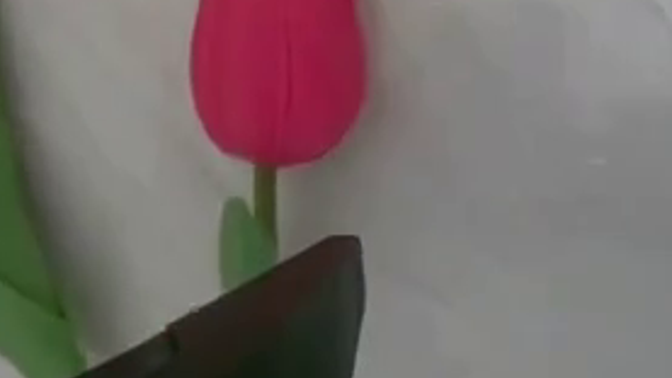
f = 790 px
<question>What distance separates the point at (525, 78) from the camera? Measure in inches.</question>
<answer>6.5 inches</answer>
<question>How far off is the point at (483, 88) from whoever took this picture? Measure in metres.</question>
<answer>0.167 metres</answer>
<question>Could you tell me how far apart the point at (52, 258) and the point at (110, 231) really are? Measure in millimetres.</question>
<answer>14 millimetres</answer>
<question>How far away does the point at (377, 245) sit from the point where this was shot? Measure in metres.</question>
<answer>0.178 metres</answer>
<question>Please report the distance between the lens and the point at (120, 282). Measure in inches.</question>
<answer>7.5 inches</answer>
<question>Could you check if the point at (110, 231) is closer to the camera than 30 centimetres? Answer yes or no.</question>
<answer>yes</answer>
